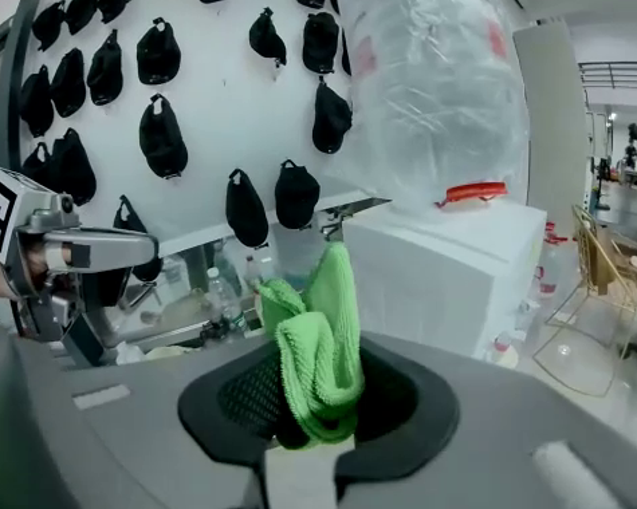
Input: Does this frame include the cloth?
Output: Yes
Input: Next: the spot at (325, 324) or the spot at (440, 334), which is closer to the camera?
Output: The spot at (325, 324)
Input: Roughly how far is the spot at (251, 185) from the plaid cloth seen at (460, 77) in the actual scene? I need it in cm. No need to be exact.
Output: Plaid cloth not found
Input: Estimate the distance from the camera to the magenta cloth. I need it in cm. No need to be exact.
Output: Magenta cloth not found
